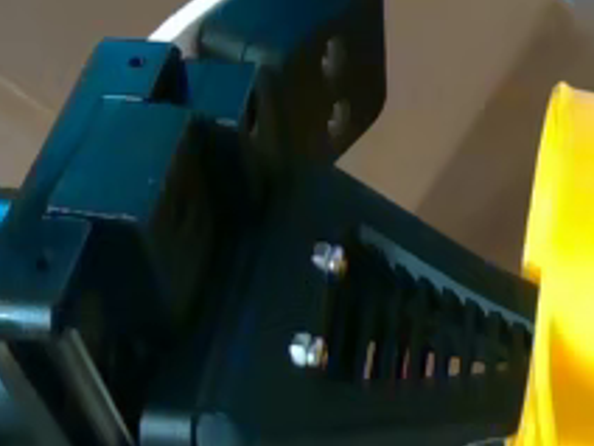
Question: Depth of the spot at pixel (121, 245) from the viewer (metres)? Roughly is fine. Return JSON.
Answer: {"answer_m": 0.14}

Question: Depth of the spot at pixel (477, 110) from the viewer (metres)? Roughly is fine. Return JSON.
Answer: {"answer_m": 0.95}

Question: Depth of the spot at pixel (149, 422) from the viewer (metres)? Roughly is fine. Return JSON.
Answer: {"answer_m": 0.15}

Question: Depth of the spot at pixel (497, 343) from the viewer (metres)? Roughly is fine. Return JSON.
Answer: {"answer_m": 0.17}

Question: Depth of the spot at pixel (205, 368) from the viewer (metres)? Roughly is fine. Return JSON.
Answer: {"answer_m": 0.15}

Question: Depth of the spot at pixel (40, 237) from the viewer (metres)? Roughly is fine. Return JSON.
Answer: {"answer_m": 0.14}

